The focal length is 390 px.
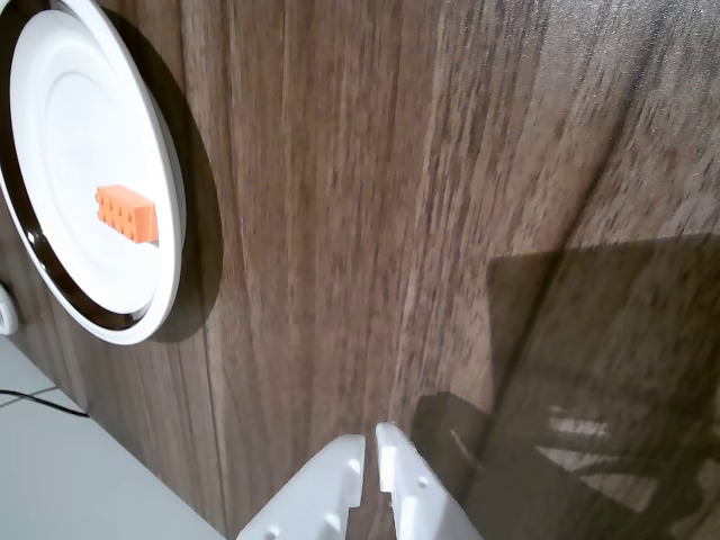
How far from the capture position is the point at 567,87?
9.1 cm

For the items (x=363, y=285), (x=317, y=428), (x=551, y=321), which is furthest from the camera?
(x=317, y=428)

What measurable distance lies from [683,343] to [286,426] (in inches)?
6.51

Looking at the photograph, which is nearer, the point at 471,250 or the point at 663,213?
the point at 663,213

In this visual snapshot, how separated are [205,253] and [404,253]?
111 millimetres

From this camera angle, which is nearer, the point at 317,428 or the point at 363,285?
the point at 363,285

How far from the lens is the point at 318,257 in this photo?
15.3cm

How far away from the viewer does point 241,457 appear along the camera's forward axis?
0.247 metres

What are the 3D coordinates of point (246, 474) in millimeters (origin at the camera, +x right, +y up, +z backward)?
(-52, -114, -250)

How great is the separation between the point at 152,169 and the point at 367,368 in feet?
0.380

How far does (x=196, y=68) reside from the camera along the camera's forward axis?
0.519 feet

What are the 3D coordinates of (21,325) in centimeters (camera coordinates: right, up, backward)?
(-37.8, -3.8, -48.3)

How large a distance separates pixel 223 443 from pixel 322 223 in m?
0.178

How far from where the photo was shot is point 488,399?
12.9 centimetres

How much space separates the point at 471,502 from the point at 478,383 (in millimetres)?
52

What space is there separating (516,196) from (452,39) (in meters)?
0.044

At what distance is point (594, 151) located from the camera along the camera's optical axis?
9.2 cm

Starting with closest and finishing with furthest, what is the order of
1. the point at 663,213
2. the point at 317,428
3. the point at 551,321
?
the point at 663,213, the point at 551,321, the point at 317,428

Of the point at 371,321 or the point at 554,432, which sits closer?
the point at 554,432

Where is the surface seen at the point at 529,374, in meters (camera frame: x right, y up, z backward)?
(0.061, -0.024, -0.118)

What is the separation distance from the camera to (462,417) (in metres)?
0.138

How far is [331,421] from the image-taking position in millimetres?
182

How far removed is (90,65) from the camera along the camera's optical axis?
182 millimetres
